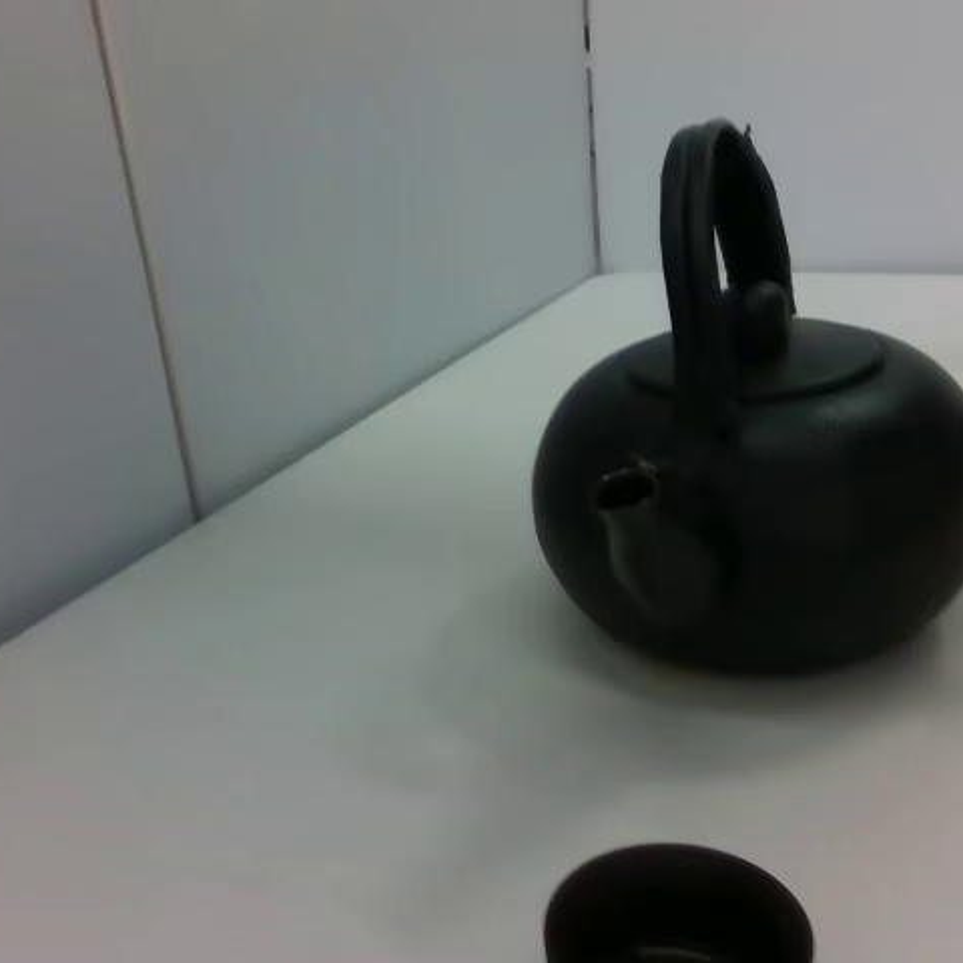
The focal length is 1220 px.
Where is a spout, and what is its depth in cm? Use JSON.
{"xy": [667, 566], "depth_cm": 31.1}
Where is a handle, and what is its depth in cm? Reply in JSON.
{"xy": [715, 181], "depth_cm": 35.6}
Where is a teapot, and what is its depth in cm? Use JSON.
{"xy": [765, 482], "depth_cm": 32.4}
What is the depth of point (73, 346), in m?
0.471
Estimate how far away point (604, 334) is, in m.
0.695
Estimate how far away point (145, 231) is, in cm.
49.0
